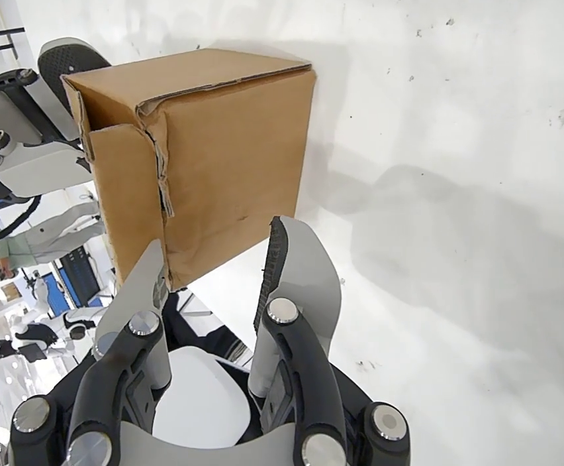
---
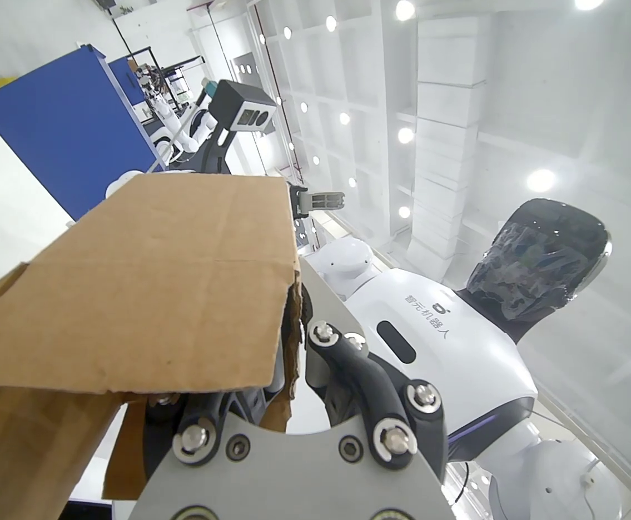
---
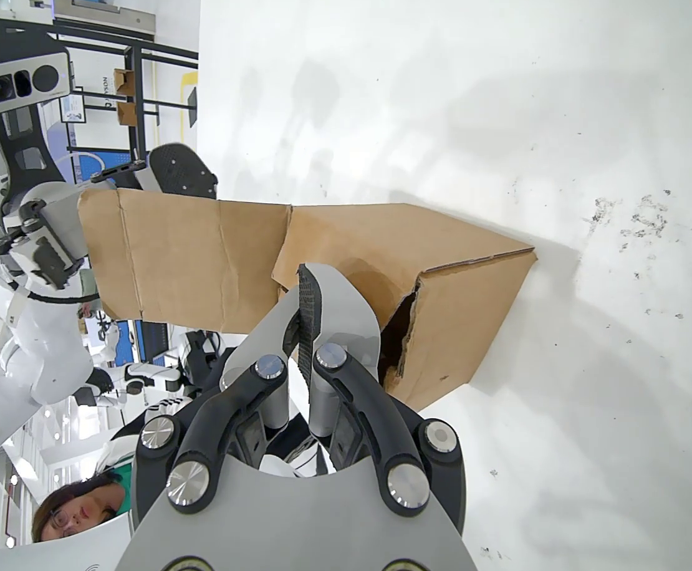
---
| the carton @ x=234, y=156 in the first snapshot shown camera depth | 0.13 metres. |
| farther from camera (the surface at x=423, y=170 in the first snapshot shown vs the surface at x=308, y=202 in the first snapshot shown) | The surface at x=308, y=202 in the first snapshot shown. |
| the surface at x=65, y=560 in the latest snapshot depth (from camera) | 0.26 metres. |
